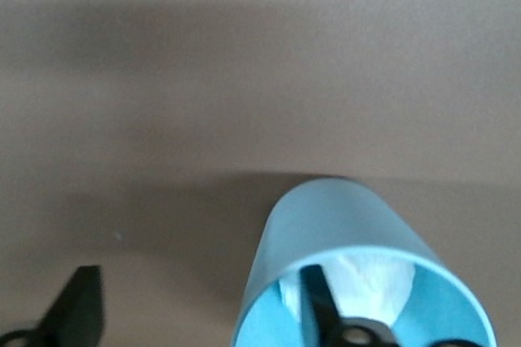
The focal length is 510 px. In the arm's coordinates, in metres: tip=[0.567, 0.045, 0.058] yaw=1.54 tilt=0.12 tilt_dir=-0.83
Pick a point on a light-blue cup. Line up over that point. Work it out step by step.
Light-blue cup: pixel (331, 218)
Spot straight below the gripper: (220, 204)
Gap right in the picture: about 0.041 m
Gap up in the picture: about 0.019 m, after correcting for the viewing angle (in raw pixels, the point is below the landing spot)
Picture right, in the arm's axes = (cos(yaw), sin(yaw)) = (cos(1.54), sin(1.54)) = (0.031, 1.000)
Picture up, in the arm's axes = (-sin(yaw), cos(yaw)) = (-1.000, 0.031)
Move = gap right * picture right + gap up * picture up = 0.041 * (0.031, 1.000) + 0.019 * (-1.000, 0.031) = (-0.018, 0.042) m
Target = tip + move = (0.567, 0.045) + (-0.018, 0.042) = (0.549, 0.087) m
Length of the move = sqrt((-0.018)^2 + 0.042^2) = 0.046 m
Lined up to begin with (within 0.02 m)? 0.046 >= 0.02, so no
